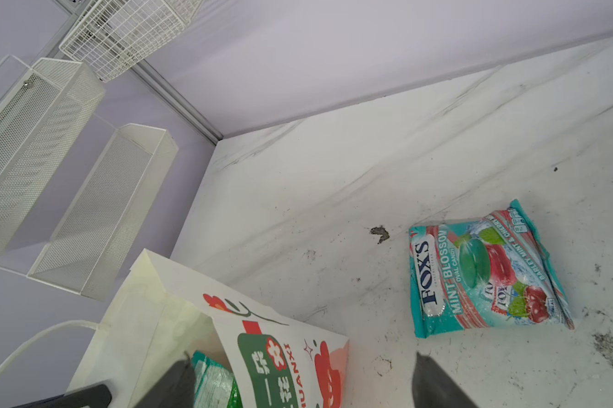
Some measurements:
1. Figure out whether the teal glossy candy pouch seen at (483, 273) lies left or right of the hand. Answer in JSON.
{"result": "right"}
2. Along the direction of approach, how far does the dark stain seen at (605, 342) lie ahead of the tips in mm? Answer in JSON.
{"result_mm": 135}
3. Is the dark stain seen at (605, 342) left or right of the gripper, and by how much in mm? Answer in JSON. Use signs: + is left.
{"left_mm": -289}
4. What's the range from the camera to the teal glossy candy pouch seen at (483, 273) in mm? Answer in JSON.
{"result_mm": 333}
